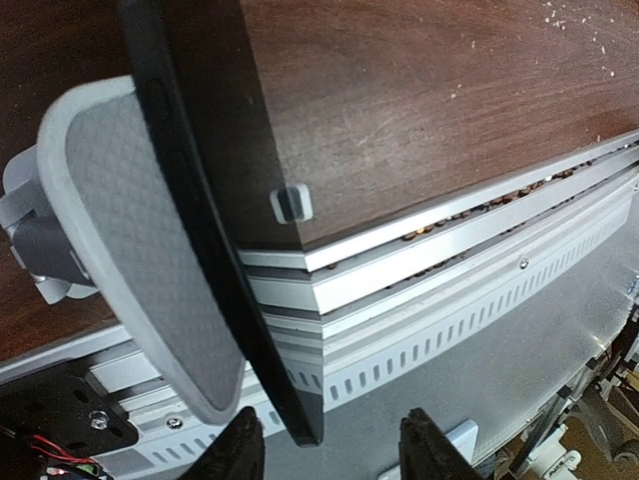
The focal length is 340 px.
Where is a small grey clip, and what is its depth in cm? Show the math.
Location: (290, 203)
Opposite edges: (273, 209), (310, 199)
Size in the image = √((310 − 273)² + (209 − 199)²) = 38 px
Actual size ≈ 1.5 cm
Distance = focal length × actual size / size in the image = 340 × 1.5 / 38 = 13.4 cm
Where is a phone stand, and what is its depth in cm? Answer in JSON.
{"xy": [45, 250], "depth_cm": 7.0}
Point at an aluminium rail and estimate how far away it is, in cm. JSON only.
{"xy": [450, 260], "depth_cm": 20.9}
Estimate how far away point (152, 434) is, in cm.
17.1
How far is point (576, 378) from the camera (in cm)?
57.3
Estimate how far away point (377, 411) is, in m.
0.250
